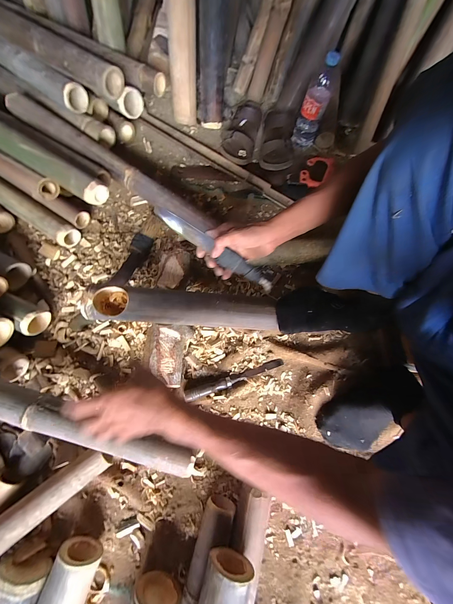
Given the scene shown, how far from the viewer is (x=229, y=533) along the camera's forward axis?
16.73 inches

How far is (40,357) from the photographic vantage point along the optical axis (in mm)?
540

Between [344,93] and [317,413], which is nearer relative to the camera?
[317,413]

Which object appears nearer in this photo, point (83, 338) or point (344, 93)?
point (83, 338)

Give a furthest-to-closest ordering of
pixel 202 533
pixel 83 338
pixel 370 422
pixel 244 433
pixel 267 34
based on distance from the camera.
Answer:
pixel 267 34
pixel 83 338
pixel 370 422
pixel 202 533
pixel 244 433

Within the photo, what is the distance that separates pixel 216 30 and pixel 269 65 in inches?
10.56

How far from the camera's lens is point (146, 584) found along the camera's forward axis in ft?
1.328

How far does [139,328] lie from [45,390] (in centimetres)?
22.9

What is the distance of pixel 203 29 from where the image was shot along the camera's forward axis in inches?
23.47

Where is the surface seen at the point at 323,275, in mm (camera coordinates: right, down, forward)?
(159, -43, 383)

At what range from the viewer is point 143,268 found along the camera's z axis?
62.2 centimetres

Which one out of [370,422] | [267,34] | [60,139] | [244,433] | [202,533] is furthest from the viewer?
[267,34]

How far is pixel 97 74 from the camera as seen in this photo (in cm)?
54.6

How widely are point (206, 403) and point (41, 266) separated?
21.70 inches

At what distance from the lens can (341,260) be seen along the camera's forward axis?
13.80 inches

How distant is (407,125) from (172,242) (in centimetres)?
54.8

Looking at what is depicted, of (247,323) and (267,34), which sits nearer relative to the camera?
(247,323)

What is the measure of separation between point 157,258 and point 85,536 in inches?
23.69

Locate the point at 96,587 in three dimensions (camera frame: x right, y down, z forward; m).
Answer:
(-0.236, 0.520, 0.427)

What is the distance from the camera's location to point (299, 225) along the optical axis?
42.3 centimetres

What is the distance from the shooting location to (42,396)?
440 millimetres

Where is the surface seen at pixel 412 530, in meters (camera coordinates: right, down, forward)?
(0.148, 0.183, 0.187)

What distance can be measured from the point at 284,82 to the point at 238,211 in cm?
47.3
